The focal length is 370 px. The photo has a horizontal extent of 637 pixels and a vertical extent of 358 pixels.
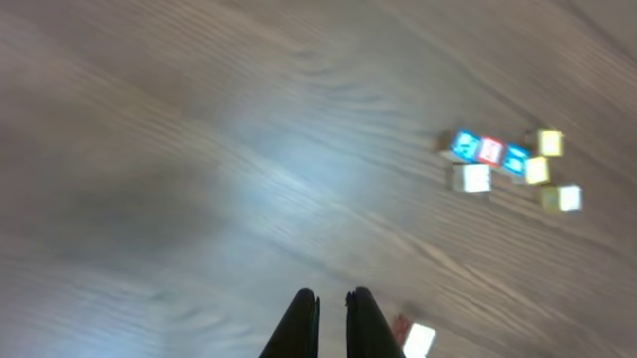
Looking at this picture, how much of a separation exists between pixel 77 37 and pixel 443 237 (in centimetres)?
42.9

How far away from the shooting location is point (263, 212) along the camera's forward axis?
0.38m

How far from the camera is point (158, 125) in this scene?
0.35m

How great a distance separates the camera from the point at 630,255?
52.9 centimetres

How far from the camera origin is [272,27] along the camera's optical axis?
37.4 cm

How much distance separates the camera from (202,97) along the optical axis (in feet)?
1.18

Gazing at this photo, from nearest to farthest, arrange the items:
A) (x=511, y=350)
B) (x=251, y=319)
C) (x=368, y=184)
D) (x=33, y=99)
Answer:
(x=33, y=99) < (x=251, y=319) < (x=368, y=184) < (x=511, y=350)

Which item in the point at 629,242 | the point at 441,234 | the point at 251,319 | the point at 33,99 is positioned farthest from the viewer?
the point at 629,242

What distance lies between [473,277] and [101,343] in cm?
41.3

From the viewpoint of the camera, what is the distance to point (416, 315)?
0.43m

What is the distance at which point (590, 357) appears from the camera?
51.5 cm

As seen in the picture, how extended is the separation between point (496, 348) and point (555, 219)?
0.19 metres

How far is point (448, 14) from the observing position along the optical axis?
0.43 metres

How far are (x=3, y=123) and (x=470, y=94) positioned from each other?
0.47m

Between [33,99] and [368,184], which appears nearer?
[33,99]

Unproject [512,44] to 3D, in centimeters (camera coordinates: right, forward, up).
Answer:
(24.6, 45.5, 17.1)

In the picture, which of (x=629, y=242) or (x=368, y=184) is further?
(x=629, y=242)

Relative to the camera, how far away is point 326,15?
1.275 ft

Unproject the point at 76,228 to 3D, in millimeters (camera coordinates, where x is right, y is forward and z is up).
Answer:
(-218, 334, -45)

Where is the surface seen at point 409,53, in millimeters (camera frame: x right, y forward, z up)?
(104, 417, 144)

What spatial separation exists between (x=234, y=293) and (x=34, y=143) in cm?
22.4

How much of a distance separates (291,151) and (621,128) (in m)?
0.49
